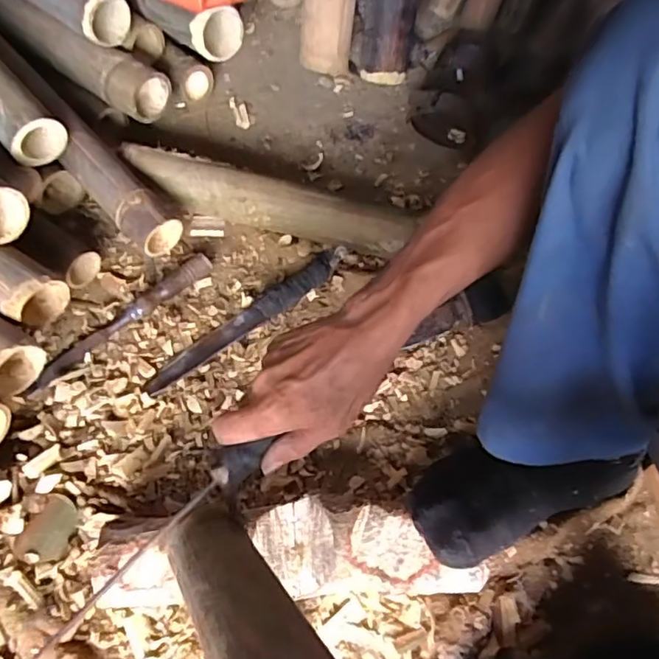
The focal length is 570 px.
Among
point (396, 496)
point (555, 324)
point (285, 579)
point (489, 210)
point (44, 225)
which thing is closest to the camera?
point (555, 324)

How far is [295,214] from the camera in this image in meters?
0.67

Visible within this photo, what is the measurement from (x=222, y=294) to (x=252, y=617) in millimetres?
423

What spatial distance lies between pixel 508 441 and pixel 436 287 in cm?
14.8

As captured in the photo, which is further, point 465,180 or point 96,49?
point 96,49

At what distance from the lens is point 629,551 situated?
0.56 metres

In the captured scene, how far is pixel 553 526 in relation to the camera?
1.782ft

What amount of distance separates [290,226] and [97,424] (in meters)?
0.31

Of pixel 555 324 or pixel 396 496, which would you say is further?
pixel 396 496

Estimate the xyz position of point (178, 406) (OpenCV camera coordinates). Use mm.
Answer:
(-159, 81, 606)

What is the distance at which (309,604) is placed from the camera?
512 mm

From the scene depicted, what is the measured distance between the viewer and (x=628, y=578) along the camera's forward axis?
0.55 meters

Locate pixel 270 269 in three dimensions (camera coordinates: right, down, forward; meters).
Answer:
(-0.071, -0.073, 0.698)

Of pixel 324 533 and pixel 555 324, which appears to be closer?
pixel 555 324

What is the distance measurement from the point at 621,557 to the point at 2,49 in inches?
34.52

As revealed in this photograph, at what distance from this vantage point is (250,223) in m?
0.69

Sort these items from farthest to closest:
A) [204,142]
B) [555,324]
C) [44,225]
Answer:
[204,142] > [44,225] > [555,324]

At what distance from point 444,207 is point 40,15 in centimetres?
61.7

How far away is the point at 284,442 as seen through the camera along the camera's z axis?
1.435 feet

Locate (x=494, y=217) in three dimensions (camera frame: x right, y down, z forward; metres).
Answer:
(0.122, -0.083, 0.425)

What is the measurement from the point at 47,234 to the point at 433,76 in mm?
567

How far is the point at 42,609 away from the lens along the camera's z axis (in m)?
0.50

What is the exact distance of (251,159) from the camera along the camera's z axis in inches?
30.60
